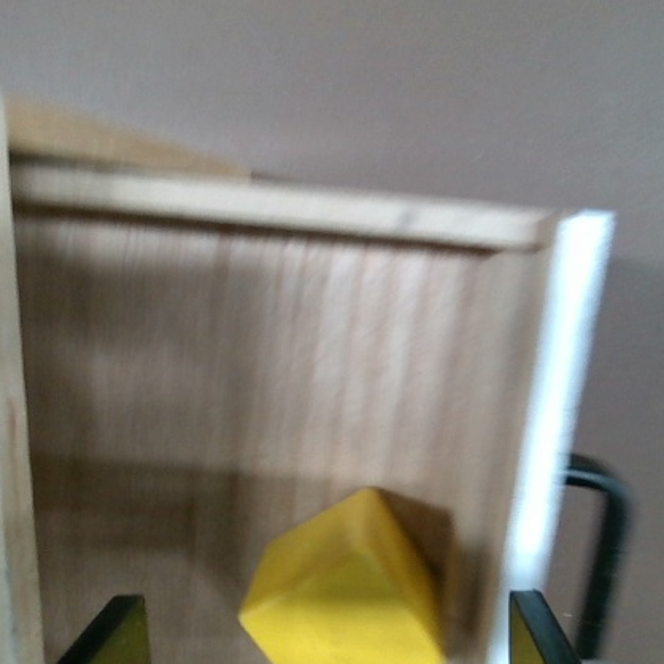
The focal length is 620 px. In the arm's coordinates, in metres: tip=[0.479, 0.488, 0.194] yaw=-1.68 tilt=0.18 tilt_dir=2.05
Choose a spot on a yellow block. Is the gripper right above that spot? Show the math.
Yellow block: at (347, 607)
Where the gripper would land: (333, 590)
Gap right in the picture ~ 0.004 m
Gap up in the picture ~ -0.005 m
Picture right, in the arm's axes = (cos(yaw), sin(yaw)) = (cos(-1.68), sin(-1.68)) = (-0.109, -0.994)
Picture up, in the arm's axes = (-sin(yaw), cos(yaw)) = (0.994, -0.109)
Move = gap right * picture right + gap up * picture up = 0.004 * (-0.109, -0.994) + (-0.005) * (0.994, -0.109) = (-0.005, -0.003) m
New position = tip + move = (0.479, 0.488) + (-0.005, -0.003) = (0.474, 0.485) m
Distance to move = sqrt((-0.005)**2 + (-0.003)**2) = 0.006 m
Lined up (within 0.02 m)? 0.006 < 0.02, so yes
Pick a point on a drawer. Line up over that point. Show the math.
Drawer: at (254, 377)
Where the gripper would land: (333, 590)
Gap right in the picture ~ -0.034 m
Gap up in the picture ~ 0.051 m
Picture right, in the arm's axes = (cos(yaw), sin(yaw)) = (cos(-1.68), sin(-1.68)) = (-0.109, -0.994)
Picture up, in the arm's axes = (-sin(yaw), cos(yaw)) = (0.994, -0.109)
Move = gap right * picture right + gap up * picture up = -0.034 * (-0.109, -0.994) + 0.051 * (0.994, -0.109) = (0.054, 0.028) m
New position = tip + move = (0.479, 0.488) + (0.054, 0.028) = (0.533, 0.516) m
Distance to move = sqrt(0.054**2 + 0.028**2) = 0.061 m
Lined up before moving (within 0.02 m)? 0.061 >= 0.02, so no
